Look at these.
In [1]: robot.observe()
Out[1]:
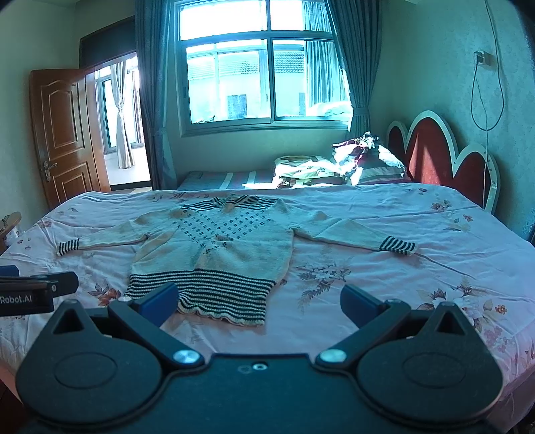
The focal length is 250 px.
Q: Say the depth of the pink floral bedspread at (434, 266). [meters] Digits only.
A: 0.47
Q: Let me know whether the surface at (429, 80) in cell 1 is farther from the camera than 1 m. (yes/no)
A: yes
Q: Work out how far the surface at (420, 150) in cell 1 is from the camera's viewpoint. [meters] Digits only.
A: 1.57
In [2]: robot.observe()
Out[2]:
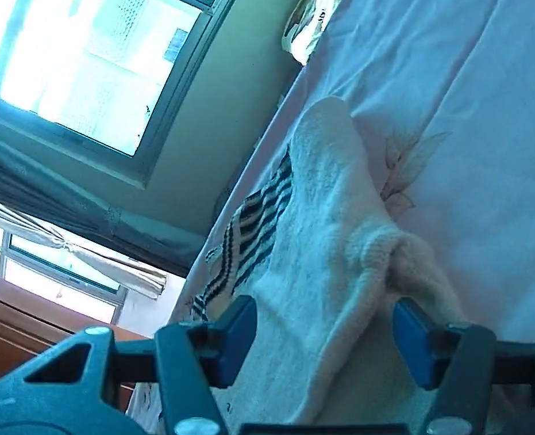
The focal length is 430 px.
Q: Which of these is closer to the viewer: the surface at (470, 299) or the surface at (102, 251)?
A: surface at (470, 299)
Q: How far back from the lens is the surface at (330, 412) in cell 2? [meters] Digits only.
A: 0.15
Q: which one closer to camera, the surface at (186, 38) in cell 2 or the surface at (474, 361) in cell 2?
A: surface at (474, 361) in cell 2
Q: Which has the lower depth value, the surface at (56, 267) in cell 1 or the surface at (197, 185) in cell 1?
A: surface at (56, 267) in cell 1
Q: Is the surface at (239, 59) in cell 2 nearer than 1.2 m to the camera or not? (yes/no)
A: no
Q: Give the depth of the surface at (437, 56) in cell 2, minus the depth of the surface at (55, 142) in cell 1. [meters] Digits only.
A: -1.49
